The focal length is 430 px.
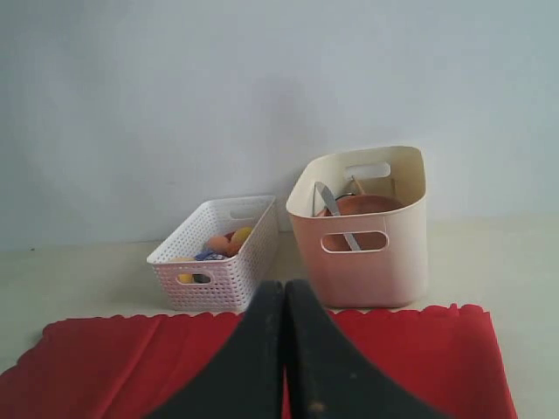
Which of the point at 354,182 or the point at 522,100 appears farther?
the point at 354,182

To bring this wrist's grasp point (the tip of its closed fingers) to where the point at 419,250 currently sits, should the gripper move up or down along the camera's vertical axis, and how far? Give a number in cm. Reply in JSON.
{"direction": "down", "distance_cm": 3.8}

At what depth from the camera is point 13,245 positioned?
105.0cm

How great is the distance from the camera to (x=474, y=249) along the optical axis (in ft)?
2.090

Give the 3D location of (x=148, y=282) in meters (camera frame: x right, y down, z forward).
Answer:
(-0.225, 0.157, 0.755)

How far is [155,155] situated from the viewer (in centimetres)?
82.7

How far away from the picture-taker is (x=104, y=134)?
32.88 inches

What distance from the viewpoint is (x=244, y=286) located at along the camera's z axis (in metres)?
0.618

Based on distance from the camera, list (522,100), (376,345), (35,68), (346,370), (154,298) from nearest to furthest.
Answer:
(346,370) < (376,345) < (522,100) < (154,298) < (35,68)

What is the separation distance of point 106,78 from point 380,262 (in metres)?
0.578

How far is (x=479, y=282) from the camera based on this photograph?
565mm

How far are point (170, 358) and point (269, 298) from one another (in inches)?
19.73

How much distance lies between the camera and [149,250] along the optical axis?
2.876ft

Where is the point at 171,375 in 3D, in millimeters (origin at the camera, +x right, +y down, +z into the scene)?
(-127, 221, 521)

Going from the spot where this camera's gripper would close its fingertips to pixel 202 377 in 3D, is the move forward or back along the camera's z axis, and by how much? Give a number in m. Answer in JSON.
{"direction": "back", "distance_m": 0.047}

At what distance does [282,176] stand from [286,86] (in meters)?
0.163

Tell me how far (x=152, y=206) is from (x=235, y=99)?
1.003 feet

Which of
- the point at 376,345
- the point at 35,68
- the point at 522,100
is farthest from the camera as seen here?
the point at 35,68

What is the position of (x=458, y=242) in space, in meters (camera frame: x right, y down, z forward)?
(0.277, 0.076, 0.663)

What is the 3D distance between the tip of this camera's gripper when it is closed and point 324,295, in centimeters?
47.1

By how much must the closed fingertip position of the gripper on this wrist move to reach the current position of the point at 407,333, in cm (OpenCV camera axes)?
(14.6, 12.7, 37.2)

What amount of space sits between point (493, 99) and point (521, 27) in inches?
3.96

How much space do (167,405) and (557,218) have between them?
2.457 ft

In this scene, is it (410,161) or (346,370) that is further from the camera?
(410,161)

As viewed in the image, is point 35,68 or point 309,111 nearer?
point 309,111

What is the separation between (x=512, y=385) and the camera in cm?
41.7

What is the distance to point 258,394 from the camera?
6.7 centimetres
